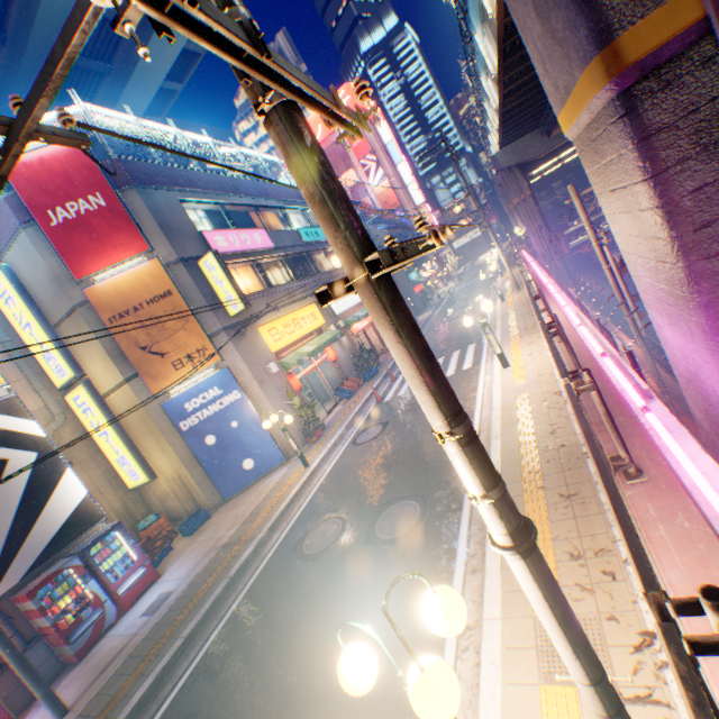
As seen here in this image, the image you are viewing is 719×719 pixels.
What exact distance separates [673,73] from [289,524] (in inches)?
432

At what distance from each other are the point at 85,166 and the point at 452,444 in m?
16.1

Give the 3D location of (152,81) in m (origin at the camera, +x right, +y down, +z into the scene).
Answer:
(-13.49, -18.09, 23.39)

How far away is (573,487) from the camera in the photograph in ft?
18.0

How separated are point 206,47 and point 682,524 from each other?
4.53 metres

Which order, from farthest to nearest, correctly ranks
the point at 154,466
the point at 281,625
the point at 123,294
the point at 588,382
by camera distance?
the point at 154,466 → the point at 123,294 → the point at 281,625 → the point at 588,382

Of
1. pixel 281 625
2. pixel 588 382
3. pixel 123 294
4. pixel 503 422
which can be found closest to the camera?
pixel 588 382

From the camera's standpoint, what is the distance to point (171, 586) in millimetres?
9578

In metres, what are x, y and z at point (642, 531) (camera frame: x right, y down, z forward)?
(2.54, 1.55, 3.23)

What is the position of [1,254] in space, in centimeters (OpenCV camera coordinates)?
(-1283, -377, 1289)

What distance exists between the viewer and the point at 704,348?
4.96 metres

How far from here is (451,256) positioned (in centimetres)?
7050

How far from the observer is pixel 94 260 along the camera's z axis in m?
12.4

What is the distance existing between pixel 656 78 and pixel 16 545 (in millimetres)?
14845

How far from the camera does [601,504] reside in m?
4.93

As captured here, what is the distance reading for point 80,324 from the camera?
12633mm

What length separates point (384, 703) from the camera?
4270mm

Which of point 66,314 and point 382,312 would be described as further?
point 66,314

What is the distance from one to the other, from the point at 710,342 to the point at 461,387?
25.7 ft

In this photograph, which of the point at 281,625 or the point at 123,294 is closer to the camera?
the point at 281,625

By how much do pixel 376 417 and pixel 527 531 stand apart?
40.1 feet

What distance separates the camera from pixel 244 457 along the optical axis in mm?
13781
